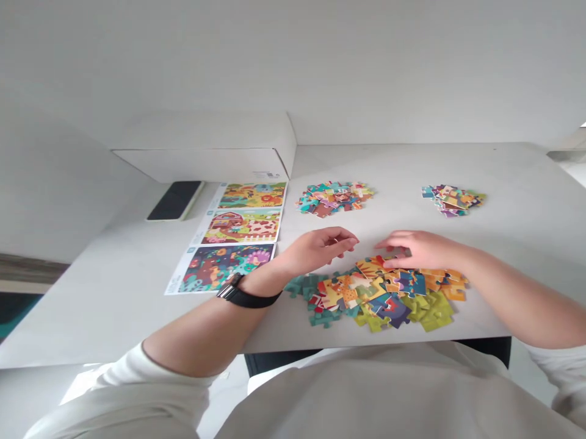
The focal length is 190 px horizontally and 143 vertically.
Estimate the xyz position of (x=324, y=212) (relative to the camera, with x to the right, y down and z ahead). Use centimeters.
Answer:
(7.7, -2.3, 46.6)

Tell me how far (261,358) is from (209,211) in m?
0.461

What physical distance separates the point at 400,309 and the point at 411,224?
0.765 feet

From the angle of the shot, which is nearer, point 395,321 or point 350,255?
point 395,321

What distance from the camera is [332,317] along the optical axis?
0.311 m

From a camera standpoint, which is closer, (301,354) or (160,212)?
(301,354)

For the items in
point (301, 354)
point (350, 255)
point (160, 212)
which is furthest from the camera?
point (160, 212)

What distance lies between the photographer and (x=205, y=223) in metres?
0.538

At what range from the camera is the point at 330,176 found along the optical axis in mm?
550

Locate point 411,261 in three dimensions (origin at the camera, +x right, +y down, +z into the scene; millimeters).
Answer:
(190, 93, 271)

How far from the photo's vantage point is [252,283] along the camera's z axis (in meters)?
0.289

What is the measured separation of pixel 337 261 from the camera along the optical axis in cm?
37.3

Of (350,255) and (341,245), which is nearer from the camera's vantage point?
(341,245)

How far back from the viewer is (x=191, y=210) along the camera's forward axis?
56.7 cm

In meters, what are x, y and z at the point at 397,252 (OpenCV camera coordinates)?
(0.207, 0.089, 0.344)

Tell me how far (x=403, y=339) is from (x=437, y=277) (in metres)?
0.148

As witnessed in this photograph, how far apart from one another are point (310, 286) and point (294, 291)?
0.031 m

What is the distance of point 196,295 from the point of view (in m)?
0.421

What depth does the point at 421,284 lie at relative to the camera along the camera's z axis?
0.279m

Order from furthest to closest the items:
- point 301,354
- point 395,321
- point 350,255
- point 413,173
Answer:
point 413,173, point 301,354, point 350,255, point 395,321

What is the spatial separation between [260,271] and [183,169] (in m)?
0.495

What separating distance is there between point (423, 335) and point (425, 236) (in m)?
0.214

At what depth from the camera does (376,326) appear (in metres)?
0.277
